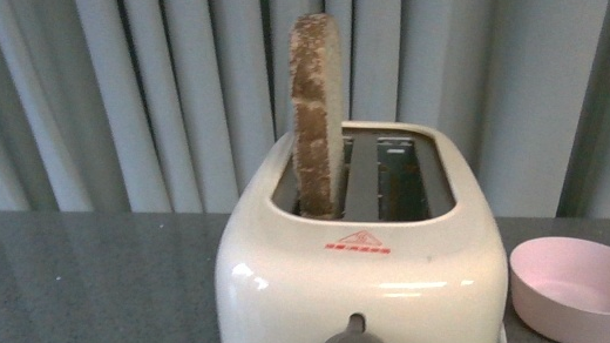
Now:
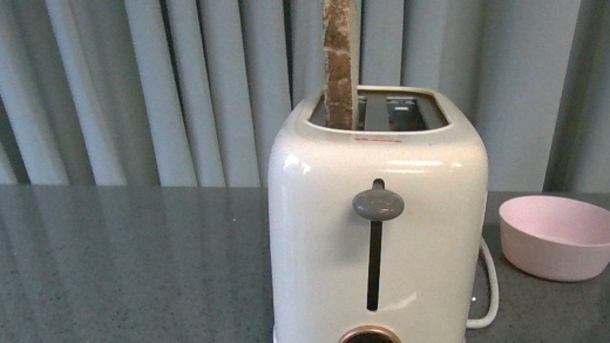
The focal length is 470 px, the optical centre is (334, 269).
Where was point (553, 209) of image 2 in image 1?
[573, 256]
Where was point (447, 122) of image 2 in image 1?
[452, 199]
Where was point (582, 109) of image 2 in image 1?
[602, 126]
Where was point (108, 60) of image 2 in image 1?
[64, 74]
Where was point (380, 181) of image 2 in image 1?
[360, 317]
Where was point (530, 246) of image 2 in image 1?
[547, 308]
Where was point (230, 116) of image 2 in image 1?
[204, 137]
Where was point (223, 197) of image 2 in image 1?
[198, 227]
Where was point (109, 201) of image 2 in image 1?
[70, 233]
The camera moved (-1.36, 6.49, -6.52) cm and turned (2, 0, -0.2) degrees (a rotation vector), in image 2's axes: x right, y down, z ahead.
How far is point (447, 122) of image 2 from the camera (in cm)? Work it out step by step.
Same point in image 1: (452, 199)
Lens distortion: small
Without the rotation = (452, 199) rotated by (-2, 0, 0.2) degrees = (452, 216)
Shift in y = 216 - 122 = 94 px
Pixels from centre = 216 - 269 = -53 px
Depth = (focal length · move down - pixels from centre · move ahead) / shift = (470 · 6.49 - (-53) · (-6.52)) / 94 = (3050.3 - 345.56) / 94 = 2704.74 / 94 = 28.8 cm
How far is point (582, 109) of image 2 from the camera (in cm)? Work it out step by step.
Same point in image 1: (602, 126)
Lens distortion: small
Without the rotation = (602, 126) rotated by (-2, 0, 0.2) degrees = (600, 145)
Shift in y = 145 - 109 = 36 px
Pixels from centre = 145 - 269 = -124 px
Depth = (focal length · move down - pixels from centre · move ahead) / shift = (470 · 6.49 - (-124) · (-6.52)) / 36 = (3050.3 - 808.48) / 36 = 2241.82 / 36 = 62.3 cm
